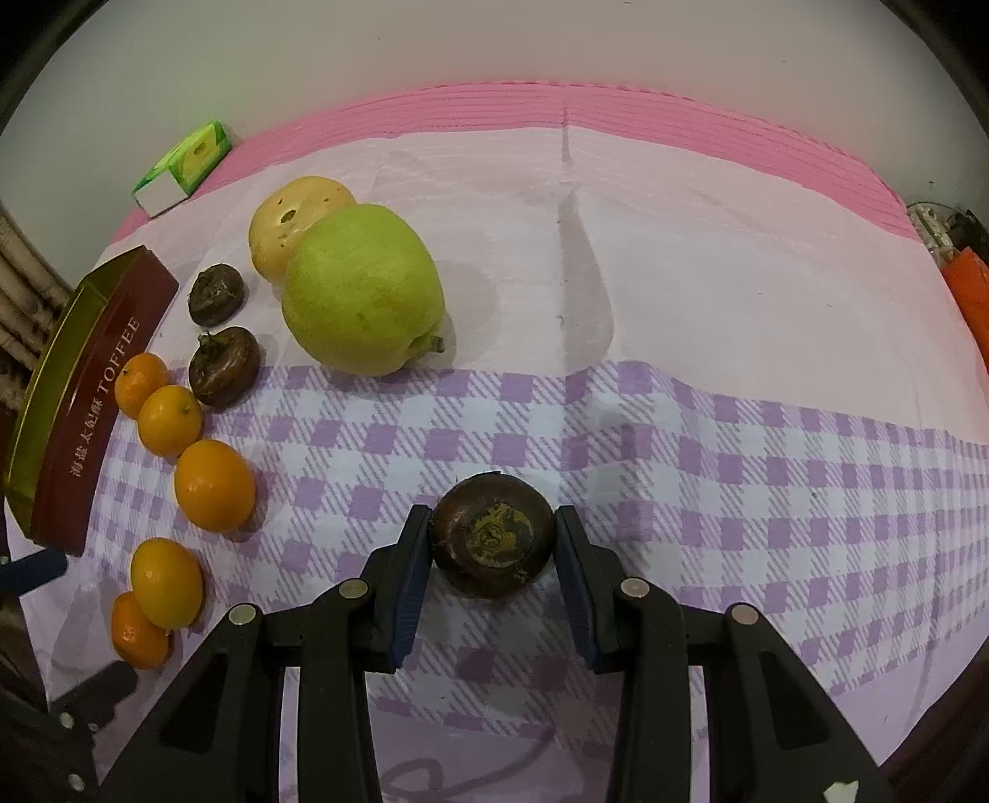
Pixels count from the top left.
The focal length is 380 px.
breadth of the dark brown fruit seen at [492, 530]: 1.4 inches
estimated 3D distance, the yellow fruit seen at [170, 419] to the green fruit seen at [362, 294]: 4.7 inches
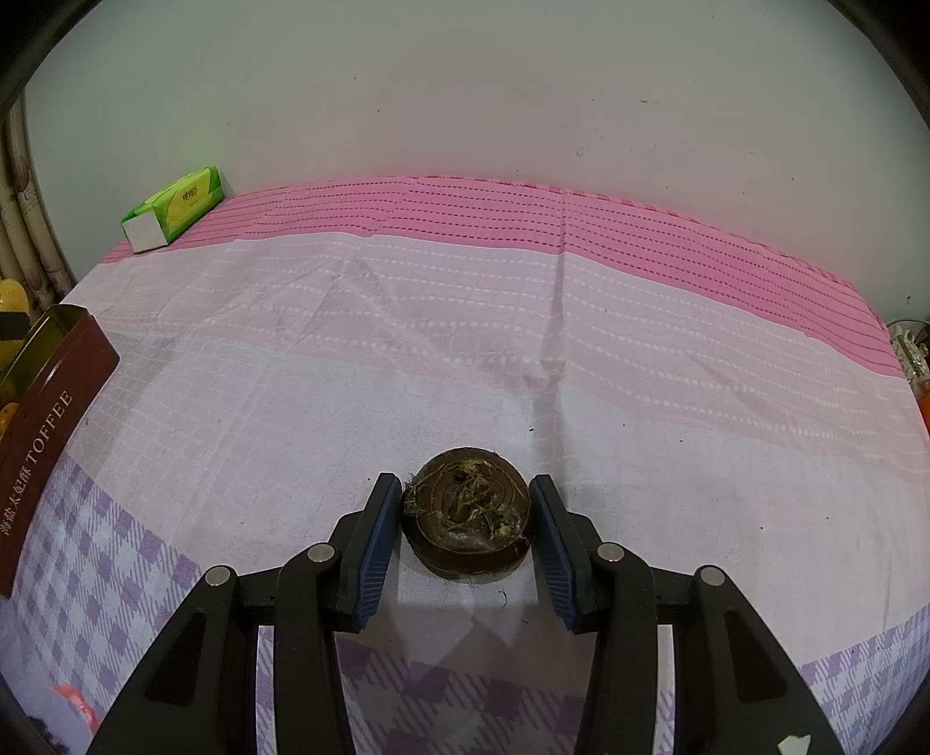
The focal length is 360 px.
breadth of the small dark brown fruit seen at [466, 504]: 1.5 inches
